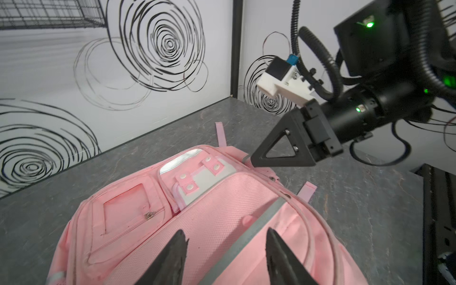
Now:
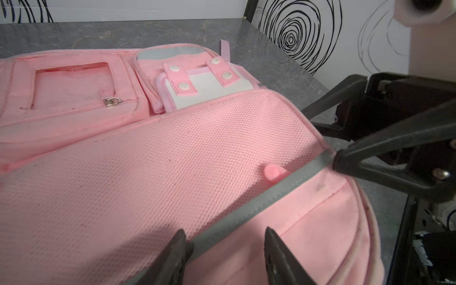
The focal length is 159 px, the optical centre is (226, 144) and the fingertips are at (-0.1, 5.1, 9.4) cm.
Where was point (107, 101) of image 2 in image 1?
[147, 216]
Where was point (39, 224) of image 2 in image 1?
out of view
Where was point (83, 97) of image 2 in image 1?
[132, 215]
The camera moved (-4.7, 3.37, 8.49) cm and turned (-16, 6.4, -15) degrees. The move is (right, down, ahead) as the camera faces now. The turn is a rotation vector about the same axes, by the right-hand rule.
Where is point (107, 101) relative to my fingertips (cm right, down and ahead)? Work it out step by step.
Same point in image 1: (147, 216)
Lens distortion: small, but non-square pixels can throw off triangulation
Depth by eye ≈ 16.3 cm
Right of the camera ≈ -12.2 cm
Down from the camera ≈ -4.2 cm
From the fingertips = (right, down, depth) - fingertips = (-12.2, -4.2, 16.3) - (-0.1, 5.1, 9.4) = (-12.1, -9.3, 6.9) cm
If I closed now, would that point be between the fingertips? no
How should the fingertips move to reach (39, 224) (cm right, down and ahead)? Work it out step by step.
Same point in image 1: out of view, so can't triangulate
Depth by eye ≈ 8.6 cm
Right of the camera ≈ -10.2 cm
Down from the camera ≈ 4.0 cm
From the fingertips = (right, down, depth) - fingertips = (-10.2, 4.0, 8.6) - (-0.1, 5.1, 9.4) = (-10.1, -1.1, -0.8) cm
If I closed now, would that point be between the fingertips? no
